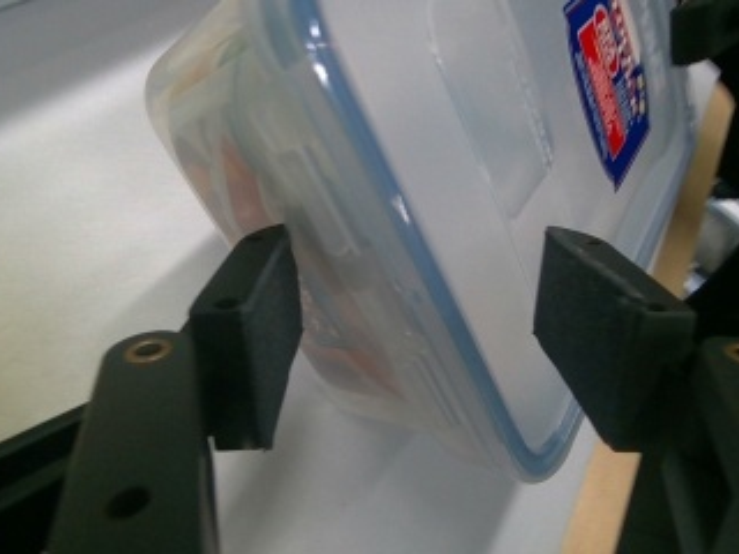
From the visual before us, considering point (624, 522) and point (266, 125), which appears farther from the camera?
point (624, 522)

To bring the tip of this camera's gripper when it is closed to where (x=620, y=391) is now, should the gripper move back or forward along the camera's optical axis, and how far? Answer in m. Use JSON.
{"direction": "back", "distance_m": 0.031}

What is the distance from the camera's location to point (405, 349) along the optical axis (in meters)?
0.105

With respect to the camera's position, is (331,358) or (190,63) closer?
(190,63)

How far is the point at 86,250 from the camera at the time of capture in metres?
0.156

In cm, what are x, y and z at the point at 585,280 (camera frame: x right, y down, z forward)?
(3.9, 0.1, 9.0)

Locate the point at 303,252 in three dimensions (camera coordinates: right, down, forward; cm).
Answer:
(-1.4, -0.5, 10.8)

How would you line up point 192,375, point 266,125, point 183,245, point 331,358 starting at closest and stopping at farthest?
point 192,375 < point 266,125 < point 331,358 < point 183,245

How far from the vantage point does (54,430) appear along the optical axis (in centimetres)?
7.0

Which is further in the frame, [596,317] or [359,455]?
[359,455]

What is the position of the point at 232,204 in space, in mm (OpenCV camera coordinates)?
(-32, -17, 118)

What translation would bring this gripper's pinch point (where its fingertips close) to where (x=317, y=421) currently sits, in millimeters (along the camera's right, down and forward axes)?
(-29, 43, 44)

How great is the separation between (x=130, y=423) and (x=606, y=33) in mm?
211

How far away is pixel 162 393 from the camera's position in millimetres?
65

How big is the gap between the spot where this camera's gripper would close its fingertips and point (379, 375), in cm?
2.8

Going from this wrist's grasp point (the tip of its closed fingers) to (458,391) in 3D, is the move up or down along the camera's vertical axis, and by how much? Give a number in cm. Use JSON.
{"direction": "down", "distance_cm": 2.2}

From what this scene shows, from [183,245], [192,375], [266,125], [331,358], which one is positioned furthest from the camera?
[183,245]

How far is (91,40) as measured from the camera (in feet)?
0.637

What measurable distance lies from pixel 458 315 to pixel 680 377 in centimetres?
3.7

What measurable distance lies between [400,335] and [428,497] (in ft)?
0.255

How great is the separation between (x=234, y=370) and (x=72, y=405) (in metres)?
0.085

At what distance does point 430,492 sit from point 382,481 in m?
0.017

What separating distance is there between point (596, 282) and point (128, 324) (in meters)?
0.129

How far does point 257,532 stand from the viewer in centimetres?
13.6

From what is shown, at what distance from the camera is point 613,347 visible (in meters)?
0.081

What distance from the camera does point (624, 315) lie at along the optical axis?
78 mm

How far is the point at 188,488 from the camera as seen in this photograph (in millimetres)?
51
